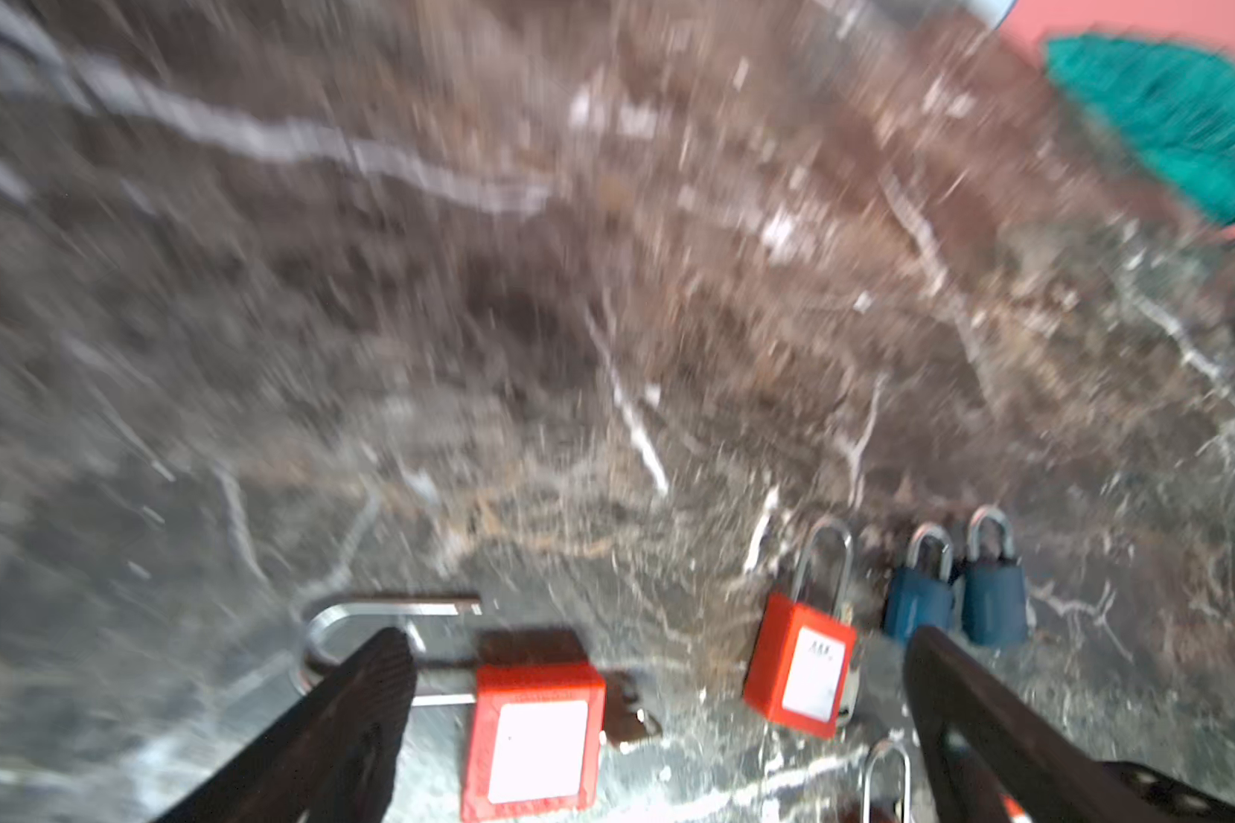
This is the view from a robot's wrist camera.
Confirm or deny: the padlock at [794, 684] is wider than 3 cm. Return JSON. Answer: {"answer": true}
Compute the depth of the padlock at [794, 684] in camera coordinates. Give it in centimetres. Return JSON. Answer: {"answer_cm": 21.6}
